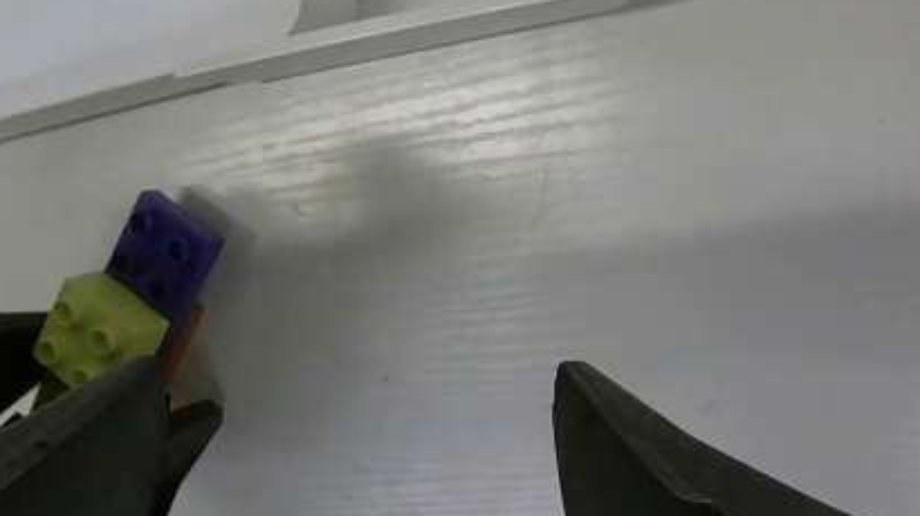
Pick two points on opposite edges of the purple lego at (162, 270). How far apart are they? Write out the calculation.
Actual span ≈ 3.2 cm
Endpoints: (116, 248), (201, 289)
Apparent span = sqrt((201 - 116)^2 + (289 - 248)^2) = 94 px
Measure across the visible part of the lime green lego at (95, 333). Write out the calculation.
Actual span ≈ 3.6 cm
Endpoints: (61, 378), (129, 292)
Apparent span = sqrt((129 - 61)^2 + (378 - 292)^2) = 110 px
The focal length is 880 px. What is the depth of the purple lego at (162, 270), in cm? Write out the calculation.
Depth = focal length * actual span / apparent span = 880 * 3.2 / 94 = 30.0 cm
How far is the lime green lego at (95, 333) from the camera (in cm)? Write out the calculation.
Depth = focal length * actual span / apparent span = 880 * 3.6 / 110 = 28.8 cm
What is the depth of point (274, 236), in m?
0.294
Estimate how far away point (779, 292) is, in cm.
23.7
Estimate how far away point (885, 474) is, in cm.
23.5
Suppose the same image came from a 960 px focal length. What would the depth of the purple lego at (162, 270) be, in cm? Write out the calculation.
Depth = focal length * actual span / apparent span = 960 * 3.2 / 94 = 32.7 cm
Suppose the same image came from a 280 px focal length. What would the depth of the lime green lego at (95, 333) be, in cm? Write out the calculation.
Depth = focal length * actual span / apparent span = 280 * 3.6 / 110 = 9.2 cm
